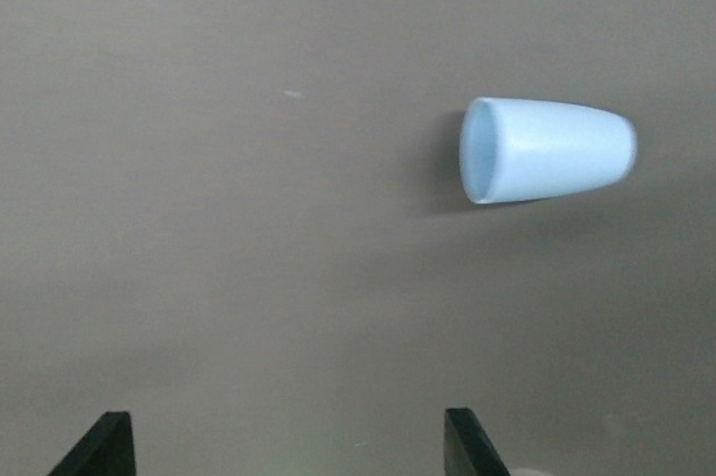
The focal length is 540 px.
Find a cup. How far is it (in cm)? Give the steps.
Position in the image: (523, 147)
Opposite edges: (548, 102), (548, 197)
Span in the image = 197 - 102 = 95 px
True span ≈ 6.6 cm
Distance = focal length × true span / span in the image = 540 × 6.6 / 95 = 37.5 cm
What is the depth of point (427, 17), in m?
0.397
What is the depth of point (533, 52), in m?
0.405
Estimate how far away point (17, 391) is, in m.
0.521
